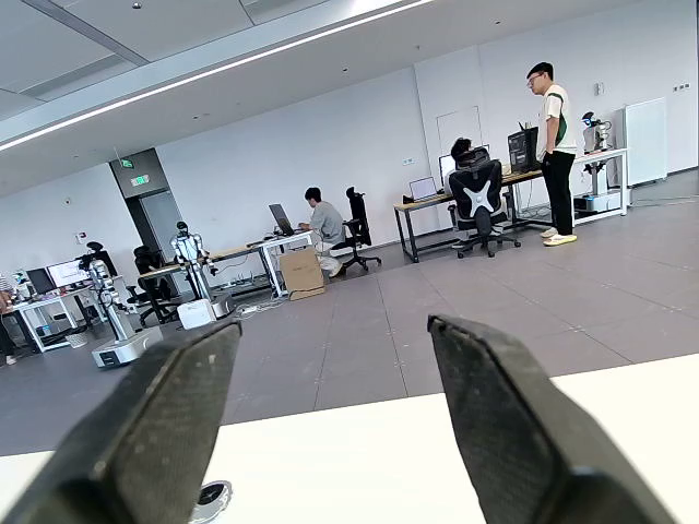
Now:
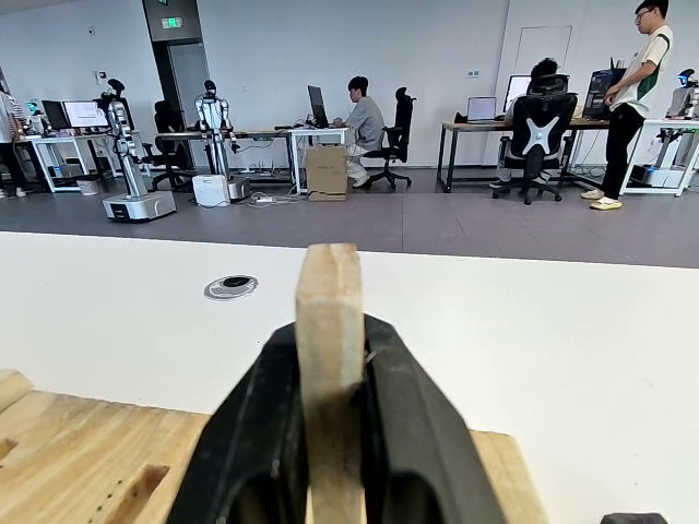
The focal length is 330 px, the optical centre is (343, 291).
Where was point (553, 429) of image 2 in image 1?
out of view
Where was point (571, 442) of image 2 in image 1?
out of view
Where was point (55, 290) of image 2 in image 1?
out of view
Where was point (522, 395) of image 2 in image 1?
out of view
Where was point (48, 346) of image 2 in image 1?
out of view
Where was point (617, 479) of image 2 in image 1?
out of view
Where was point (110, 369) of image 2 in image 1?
out of view
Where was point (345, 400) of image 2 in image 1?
out of view
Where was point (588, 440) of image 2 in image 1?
out of view
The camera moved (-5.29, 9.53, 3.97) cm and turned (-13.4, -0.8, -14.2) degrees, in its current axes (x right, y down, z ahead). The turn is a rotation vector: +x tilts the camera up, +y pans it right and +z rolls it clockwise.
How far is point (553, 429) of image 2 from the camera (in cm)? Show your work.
In image 1: out of view, so can't triangulate
Depth by eye: about 20.8 cm
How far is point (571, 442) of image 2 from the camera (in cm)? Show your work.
In image 1: out of view, so can't triangulate
Depth by eye: about 19.9 cm
